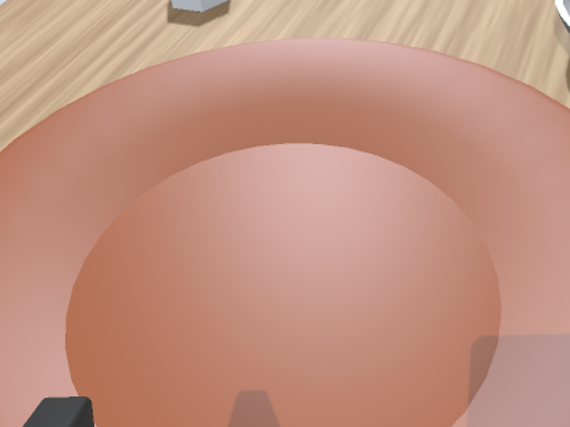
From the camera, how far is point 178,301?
207 mm

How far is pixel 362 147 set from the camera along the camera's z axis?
24.9cm

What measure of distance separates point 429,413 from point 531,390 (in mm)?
28

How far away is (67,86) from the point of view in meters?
0.31

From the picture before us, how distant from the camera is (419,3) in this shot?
0.33 metres

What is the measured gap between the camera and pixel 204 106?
0.871 feet

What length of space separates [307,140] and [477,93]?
6.8cm

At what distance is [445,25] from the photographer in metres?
0.31

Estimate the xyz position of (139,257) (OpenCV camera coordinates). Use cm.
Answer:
(-5.1, 1.5, 22.2)

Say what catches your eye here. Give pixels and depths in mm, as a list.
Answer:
- plate (296, 277): 209 mm

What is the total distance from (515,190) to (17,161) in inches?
7.16

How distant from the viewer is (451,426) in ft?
0.56

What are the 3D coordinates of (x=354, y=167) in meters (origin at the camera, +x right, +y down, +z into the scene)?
(0.026, -0.018, 0.243)

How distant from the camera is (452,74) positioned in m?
0.25
